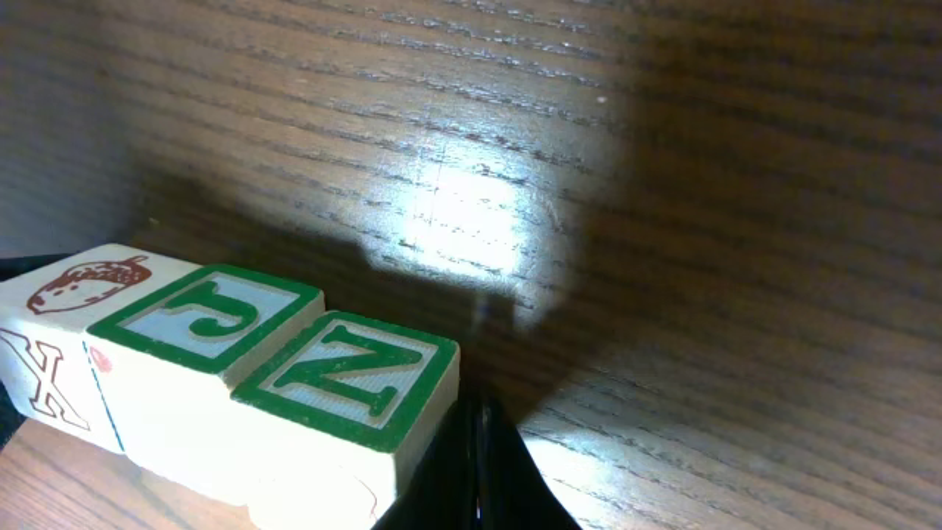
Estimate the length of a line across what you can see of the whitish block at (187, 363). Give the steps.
Actual span ≈ 4.0 cm
Edges: (145, 465), (228, 266)
Span in the image = √((228 - 145)² + (465 - 266)²) = 216 px
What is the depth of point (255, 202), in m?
0.09
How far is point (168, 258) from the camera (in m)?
0.10
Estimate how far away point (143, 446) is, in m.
0.09
